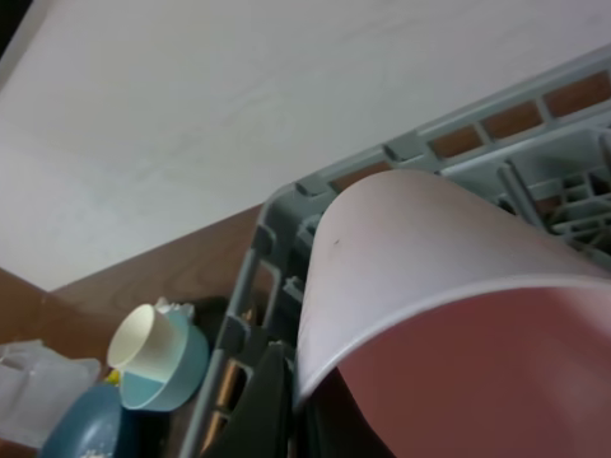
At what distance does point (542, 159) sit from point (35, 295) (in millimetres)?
1292

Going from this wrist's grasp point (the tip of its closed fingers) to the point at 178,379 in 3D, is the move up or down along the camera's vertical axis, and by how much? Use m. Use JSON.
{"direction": "down", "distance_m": 0.129}

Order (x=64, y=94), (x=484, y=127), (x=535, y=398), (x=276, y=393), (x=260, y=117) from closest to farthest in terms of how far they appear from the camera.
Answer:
(x=276, y=393) → (x=535, y=398) → (x=484, y=127) → (x=260, y=117) → (x=64, y=94)

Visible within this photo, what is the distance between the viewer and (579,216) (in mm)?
292

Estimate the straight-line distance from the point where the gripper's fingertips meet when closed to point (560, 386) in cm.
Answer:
8.2

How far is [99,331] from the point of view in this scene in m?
0.751

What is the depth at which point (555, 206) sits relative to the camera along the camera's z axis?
0.308 meters

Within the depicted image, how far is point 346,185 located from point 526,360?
0.859 feet

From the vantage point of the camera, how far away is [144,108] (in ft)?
1.725

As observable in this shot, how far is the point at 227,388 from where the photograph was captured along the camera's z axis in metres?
0.309

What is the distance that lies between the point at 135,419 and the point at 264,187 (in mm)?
335

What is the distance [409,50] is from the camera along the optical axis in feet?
1.307

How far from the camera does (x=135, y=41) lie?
45.1 cm

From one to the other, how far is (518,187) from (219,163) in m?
0.405

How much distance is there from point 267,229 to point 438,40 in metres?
0.237

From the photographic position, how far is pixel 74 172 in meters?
0.668

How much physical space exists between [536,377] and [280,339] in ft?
0.856

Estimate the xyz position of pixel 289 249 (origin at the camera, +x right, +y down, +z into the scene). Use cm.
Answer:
(-1.6, 2.0, 40.5)

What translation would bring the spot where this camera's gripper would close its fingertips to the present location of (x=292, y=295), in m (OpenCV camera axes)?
(-0.009, 0.028, 0.294)

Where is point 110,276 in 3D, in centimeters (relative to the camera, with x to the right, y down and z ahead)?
(-42.9, 10.5, 88.6)

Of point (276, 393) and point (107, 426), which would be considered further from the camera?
point (107, 426)

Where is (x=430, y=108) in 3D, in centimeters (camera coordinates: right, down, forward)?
(13.2, -12.7, 44.2)

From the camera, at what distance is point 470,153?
0.315 meters

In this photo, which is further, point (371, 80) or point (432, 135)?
point (371, 80)

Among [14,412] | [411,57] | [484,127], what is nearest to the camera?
[484,127]

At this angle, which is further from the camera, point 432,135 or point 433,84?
point 433,84

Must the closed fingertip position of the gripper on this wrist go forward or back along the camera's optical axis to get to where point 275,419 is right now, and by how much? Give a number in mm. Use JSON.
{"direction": "back", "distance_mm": 32}
